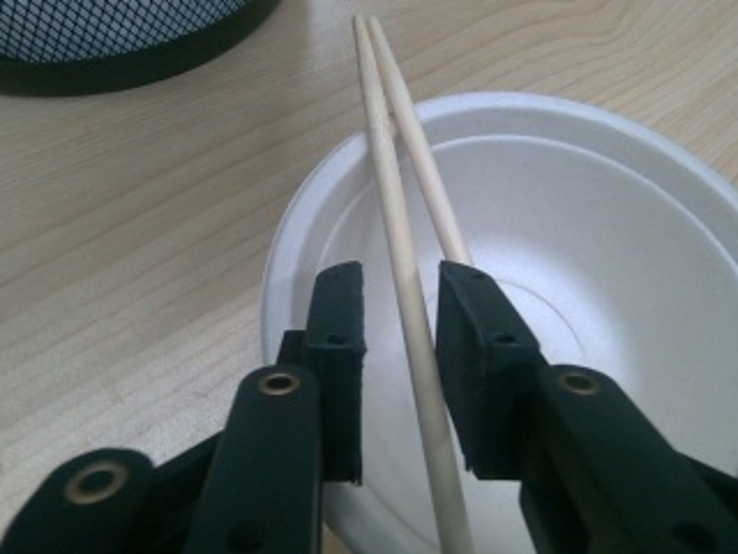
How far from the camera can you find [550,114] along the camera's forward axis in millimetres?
141

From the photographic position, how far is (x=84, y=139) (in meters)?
0.17

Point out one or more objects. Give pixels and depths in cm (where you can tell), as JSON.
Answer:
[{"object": "bowl", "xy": [642, 266], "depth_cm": 15.4}, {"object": "chopsticks", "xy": [383, 141]}]

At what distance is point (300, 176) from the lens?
7.03 inches

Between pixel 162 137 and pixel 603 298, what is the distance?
0.16 meters

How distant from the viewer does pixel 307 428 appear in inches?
2.44

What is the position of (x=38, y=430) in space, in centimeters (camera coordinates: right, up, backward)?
(-8.9, -4.1, -13.0)

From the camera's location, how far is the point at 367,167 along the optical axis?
12.1cm

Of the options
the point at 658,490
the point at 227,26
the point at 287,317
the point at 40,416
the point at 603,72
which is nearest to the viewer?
the point at 658,490

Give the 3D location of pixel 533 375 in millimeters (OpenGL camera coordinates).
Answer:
(24, -14, -74)

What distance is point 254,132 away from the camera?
0.18m

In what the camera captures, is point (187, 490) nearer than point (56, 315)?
Yes

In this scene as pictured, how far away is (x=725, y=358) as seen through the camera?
0.453ft

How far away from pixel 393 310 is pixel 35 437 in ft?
0.34

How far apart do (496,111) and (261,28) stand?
121 millimetres

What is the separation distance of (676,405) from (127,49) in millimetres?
210

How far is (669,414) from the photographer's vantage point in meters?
0.15

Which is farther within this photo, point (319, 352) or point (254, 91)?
point (254, 91)
